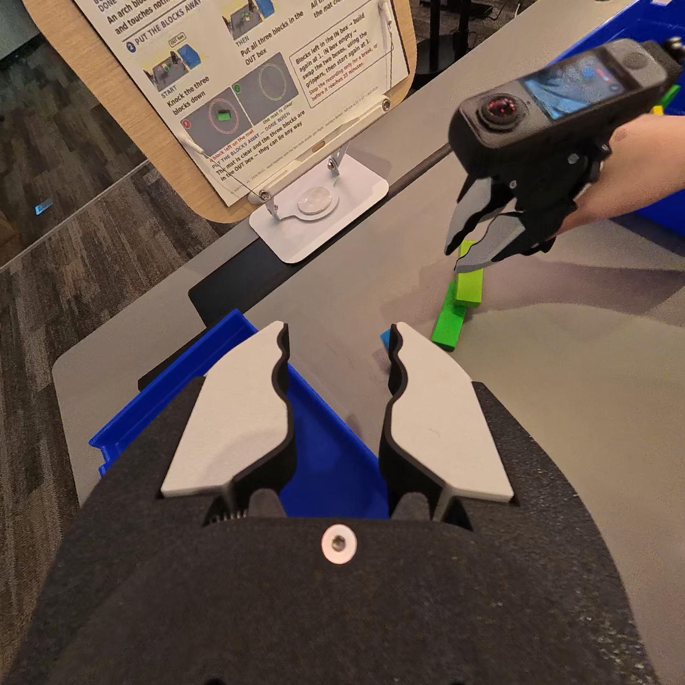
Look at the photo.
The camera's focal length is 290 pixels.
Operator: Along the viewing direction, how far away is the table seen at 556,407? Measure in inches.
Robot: It's roughly 12.3 inches from the lens.
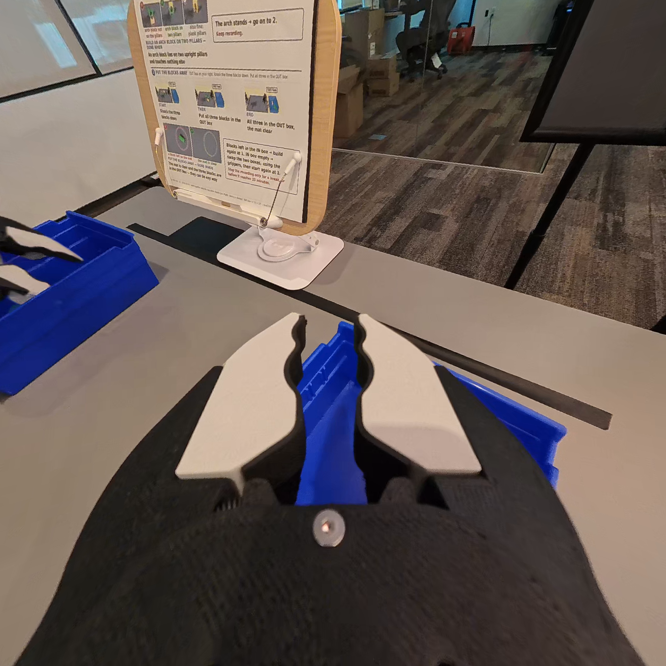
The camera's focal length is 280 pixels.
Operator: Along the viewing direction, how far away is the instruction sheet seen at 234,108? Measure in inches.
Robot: It's roughly 13.5 inches from the lens.
